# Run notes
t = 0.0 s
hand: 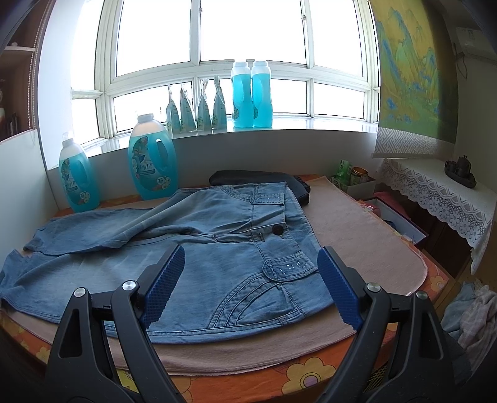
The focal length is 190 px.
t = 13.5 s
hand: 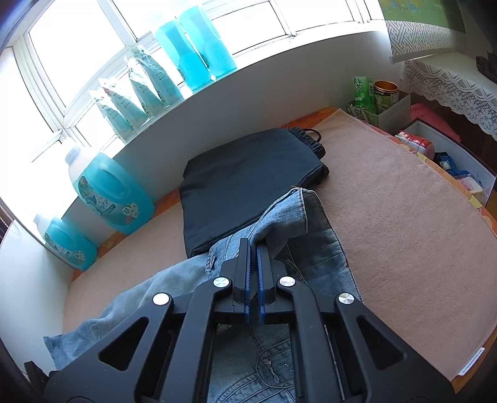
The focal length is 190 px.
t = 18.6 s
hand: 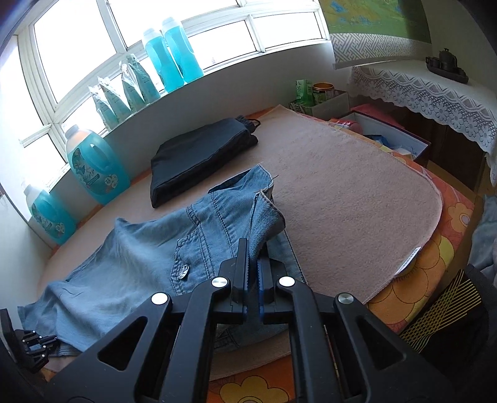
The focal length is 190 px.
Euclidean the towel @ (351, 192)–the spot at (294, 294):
202mm
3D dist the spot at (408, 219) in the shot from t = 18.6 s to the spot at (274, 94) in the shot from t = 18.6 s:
568mm
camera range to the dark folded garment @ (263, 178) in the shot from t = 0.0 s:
598mm
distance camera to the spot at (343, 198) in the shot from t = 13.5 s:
248mm
